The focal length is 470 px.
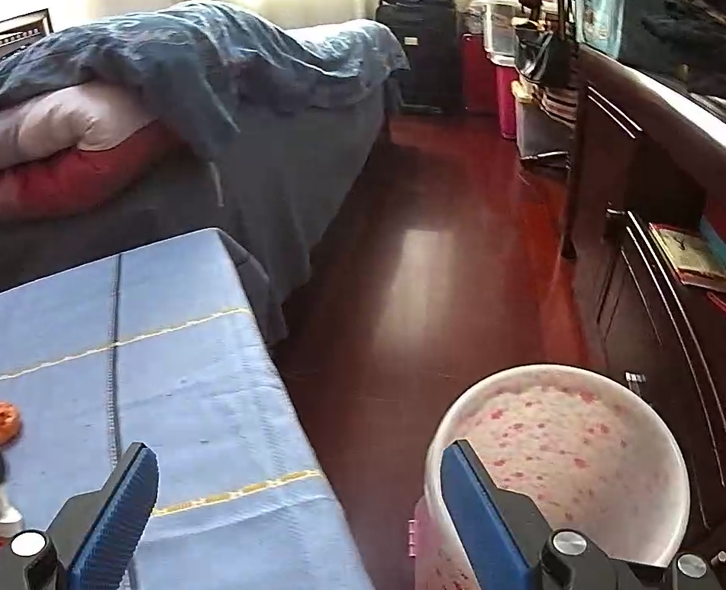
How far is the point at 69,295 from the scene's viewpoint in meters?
0.380

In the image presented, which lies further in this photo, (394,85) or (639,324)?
(394,85)

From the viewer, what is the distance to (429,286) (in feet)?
4.136

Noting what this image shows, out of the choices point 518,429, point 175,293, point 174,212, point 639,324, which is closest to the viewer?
point 175,293

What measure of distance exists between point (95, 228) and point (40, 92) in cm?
20.7

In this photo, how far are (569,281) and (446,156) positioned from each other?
3.321 ft

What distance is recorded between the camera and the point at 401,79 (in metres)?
2.441

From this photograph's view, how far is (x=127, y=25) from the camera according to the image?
439 millimetres

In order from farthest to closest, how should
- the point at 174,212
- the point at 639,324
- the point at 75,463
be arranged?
the point at 639,324, the point at 174,212, the point at 75,463

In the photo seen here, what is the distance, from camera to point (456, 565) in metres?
0.277

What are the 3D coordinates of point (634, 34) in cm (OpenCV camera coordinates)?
(52.7, -48.9, 67.2)

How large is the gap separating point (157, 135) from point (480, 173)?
1.596 meters

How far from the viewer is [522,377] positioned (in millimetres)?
390

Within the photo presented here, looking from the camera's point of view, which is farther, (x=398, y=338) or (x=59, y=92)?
(x=398, y=338)

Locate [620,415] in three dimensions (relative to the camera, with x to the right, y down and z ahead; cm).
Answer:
(23.8, 10.3, 37.0)

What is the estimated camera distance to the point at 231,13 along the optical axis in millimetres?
631

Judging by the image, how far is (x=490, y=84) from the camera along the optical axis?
7.914ft

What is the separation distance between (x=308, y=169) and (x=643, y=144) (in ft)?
2.289

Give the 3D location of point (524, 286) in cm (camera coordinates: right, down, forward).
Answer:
(45.0, -2.6, 124.5)

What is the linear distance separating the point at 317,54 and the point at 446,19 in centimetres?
173.9

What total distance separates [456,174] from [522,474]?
5.171ft

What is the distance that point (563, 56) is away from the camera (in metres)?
1.347
